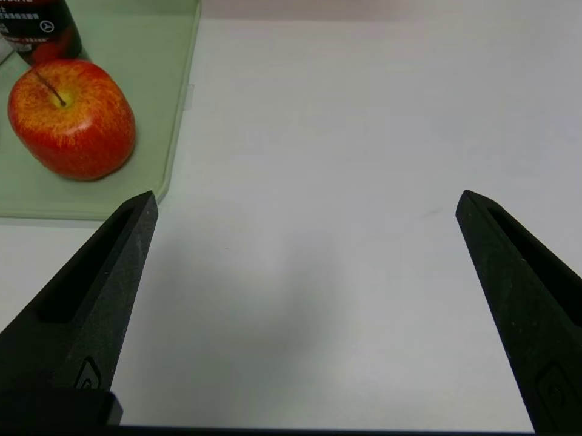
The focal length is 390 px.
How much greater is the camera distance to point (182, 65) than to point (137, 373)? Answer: 0.109 metres
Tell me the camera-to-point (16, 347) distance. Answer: 0.064 metres
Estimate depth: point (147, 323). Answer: 0.255 metres
